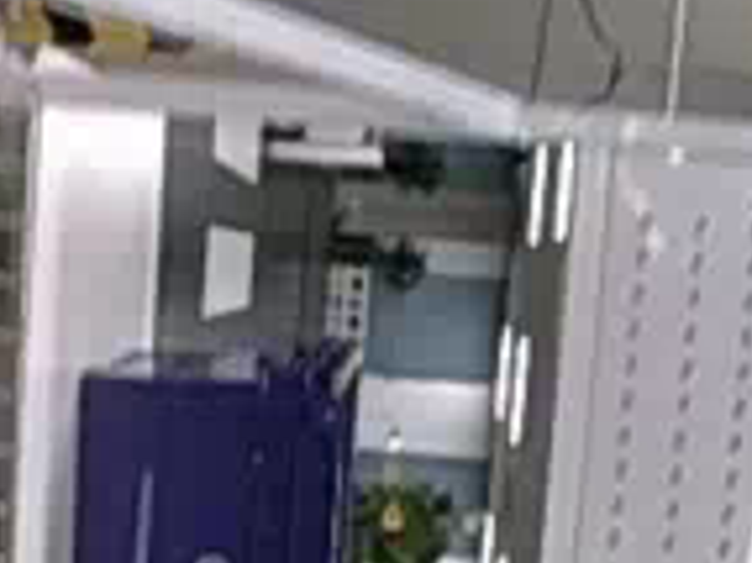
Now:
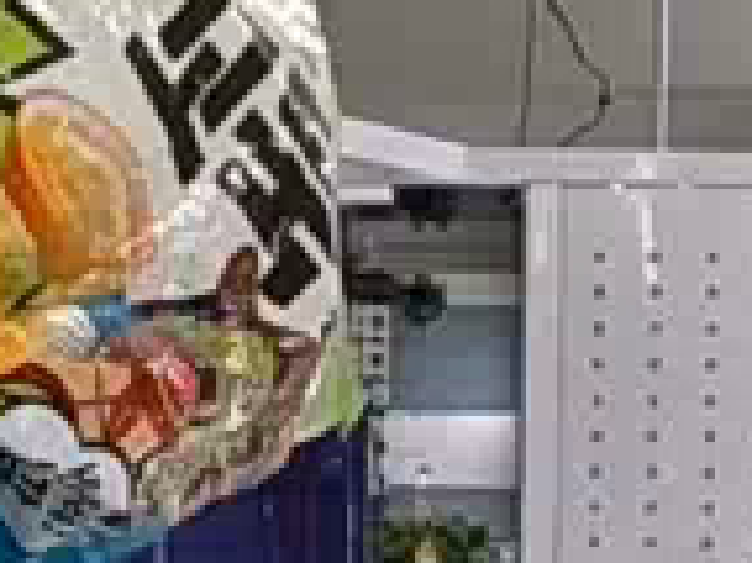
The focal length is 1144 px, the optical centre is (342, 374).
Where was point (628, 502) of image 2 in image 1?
[654, 471]
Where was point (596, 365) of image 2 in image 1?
[633, 329]
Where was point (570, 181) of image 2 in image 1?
[616, 139]
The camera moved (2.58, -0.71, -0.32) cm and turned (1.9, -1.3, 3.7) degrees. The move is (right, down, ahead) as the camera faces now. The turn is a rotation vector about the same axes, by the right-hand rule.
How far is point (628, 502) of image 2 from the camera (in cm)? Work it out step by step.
In image 1: (654, 471)
Lens distortion: small
Without the rotation = (654, 471) rotated by (-1.9, 1.3, -3.7) degrees = (690, 489)
Disparity in x = 690 - 628 = 62 px
Pixels from centre = 690 - 342 = 348 px
Depth = (focal length * move right - pixels from centre * move ahead) / disparity = (1144 * 2.58 - 348 * (-0.32)) / 62 = (2951.52 - (-111.36)) / 62 = 3062.88 / 62 = 49.4 cm
